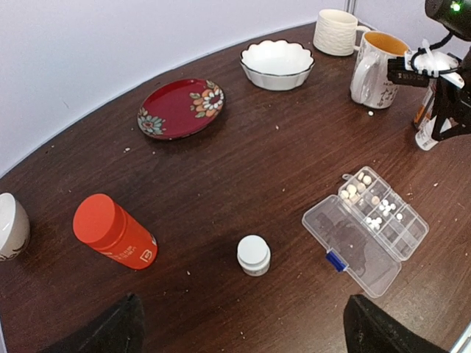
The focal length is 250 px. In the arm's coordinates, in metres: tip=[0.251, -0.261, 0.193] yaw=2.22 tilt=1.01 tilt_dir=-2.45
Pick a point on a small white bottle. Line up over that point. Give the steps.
Small white bottle: pixel (254, 255)
Spot straight below the gripper: (255, 322)
Error right in the image ≈ 0.001 m
Error up in the image ≈ 0.061 m
Image right, in the arm's axes = (cos(yaw), sin(yaw)) = (cos(2.22), sin(2.22)) = (-0.605, 0.797)
Image up, in the arm's axes = (-sin(yaw), cos(yaw)) = (-0.797, -0.605)
Move = error right · image right + error up · image up = 0.001 · (-0.605, 0.797) + 0.061 · (-0.797, -0.605) = (-0.049, -0.036) m
Target = tip + move = (0.251, -0.261) + (-0.049, -0.036) = (0.202, -0.297) m
Length of the move = √((-0.049)² + (-0.036)²) = 0.061 m
Lined up to begin with (within 0.02 m)? 0.061 ≥ 0.02, so no
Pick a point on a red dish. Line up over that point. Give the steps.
Red dish: pixel (184, 106)
Spot straight below the gripper: (255, 322)
Error right in the image ≈ -0.119 m
Error up in the image ≈ 0.338 m
Image right, in the arm's axes = (cos(yaw), sin(yaw)) = (cos(2.22), sin(2.22)) = (-0.605, 0.797)
Image up, in the arm's axes = (-sin(yaw), cos(yaw)) = (-0.797, -0.605)
Move = error right · image right + error up · image up = -0.119 · (-0.605, 0.797) + 0.338 · (-0.797, -0.605) = (-0.197, -0.299) m
Target = tip + move = (0.251, -0.261) + (-0.197, -0.299) = (0.054, -0.560) m
Length of the move = √((-0.197)² + (-0.299)²) = 0.358 m
Lined up to begin with (within 0.02 m)? 0.358 ≥ 0.02, so no
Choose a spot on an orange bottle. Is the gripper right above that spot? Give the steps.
Orange bottle: pixel (104, 226)
Spot straight below the gripper: (255, 322)
Error right in the image ≈ -0.133 m
Error up in the image ≈ 0.070 m
Image right, in the arm's axes = (cos(yaw), sin(yaw)) = (cos(2.22), sin(2.22)) = (-0.605, 0.797)
Image up, in the arm's axes = (-sin(yaw), cos(yaw)) = (-0.797, -0.605)
Move = error right · image right + error up · image up = -0.133 · (-0.605, 0.797) + 0.070 · (-0.797, -0.605) = (0.025, -0.148) m
Target = tip + move = (0.251, -0.261) + (0.025, -0.148) = (0.276, -0.409) m
Length of the move = √(0.025² + (-0.148)²) = 0.150 m
Lined up (within 0.02 m)? 0.150 ≥ 0.02, so no
